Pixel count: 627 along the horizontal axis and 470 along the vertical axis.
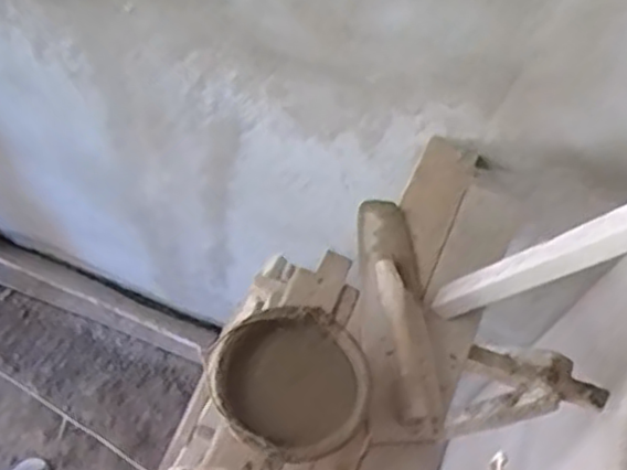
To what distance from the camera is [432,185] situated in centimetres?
173.6

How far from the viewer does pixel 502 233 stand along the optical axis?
5.495 feet

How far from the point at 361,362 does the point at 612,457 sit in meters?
0.51

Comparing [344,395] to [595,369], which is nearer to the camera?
[344,395]

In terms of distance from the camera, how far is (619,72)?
1404 millimetres

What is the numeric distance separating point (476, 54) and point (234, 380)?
2.550ft

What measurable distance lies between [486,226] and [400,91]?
1.163 ft

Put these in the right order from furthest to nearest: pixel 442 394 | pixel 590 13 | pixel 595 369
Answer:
pixel 595 369 → pixel 442 394 → pixel 590 13

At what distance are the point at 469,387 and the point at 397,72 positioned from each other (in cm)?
68.4

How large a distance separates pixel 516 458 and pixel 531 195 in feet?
2.09

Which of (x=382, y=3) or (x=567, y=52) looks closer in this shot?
(x=567, y=52)

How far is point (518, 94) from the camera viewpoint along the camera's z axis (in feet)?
5.03

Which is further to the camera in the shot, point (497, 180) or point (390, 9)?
point (497, 180)

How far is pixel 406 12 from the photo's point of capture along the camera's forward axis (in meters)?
1.55

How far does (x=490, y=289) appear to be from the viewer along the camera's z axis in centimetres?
138.7

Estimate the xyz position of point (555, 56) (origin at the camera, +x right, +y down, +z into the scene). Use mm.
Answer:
(440, -323, 1425)

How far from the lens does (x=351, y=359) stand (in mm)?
1369

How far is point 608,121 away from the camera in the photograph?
1535 millimetres

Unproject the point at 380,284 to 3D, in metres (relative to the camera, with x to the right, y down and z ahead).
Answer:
(0.132, 0.097, 1.551)

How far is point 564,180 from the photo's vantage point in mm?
1757

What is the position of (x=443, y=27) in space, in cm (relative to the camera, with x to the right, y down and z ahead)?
(25.3, -40.5, 152.9)

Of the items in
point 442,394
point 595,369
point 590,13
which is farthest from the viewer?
point 595,369

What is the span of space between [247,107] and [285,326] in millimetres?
864
